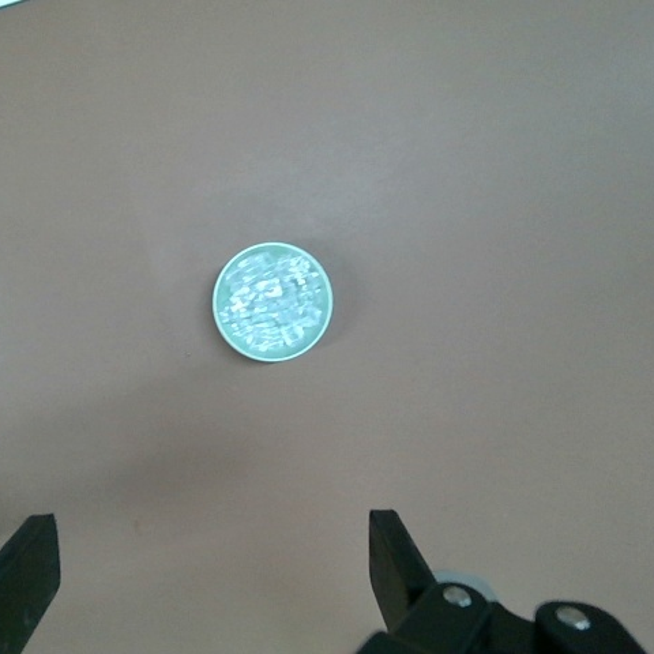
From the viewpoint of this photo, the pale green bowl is 23.9 in away.
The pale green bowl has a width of 5.4 in.
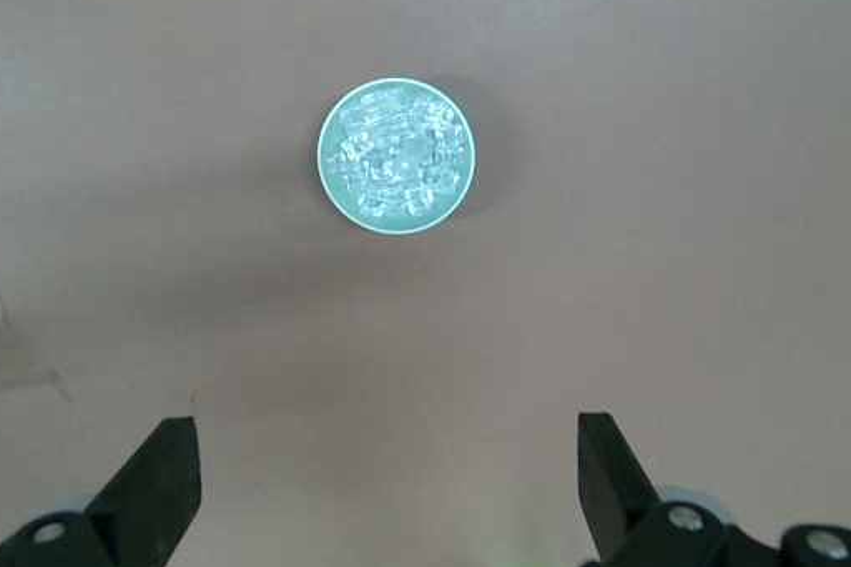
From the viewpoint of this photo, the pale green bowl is 22.6 in away.
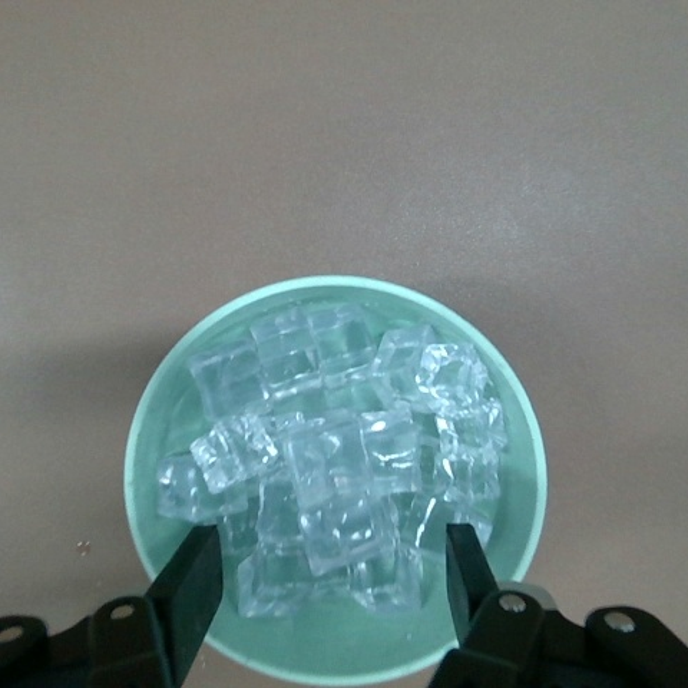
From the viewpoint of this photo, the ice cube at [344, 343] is 7.4 in away.
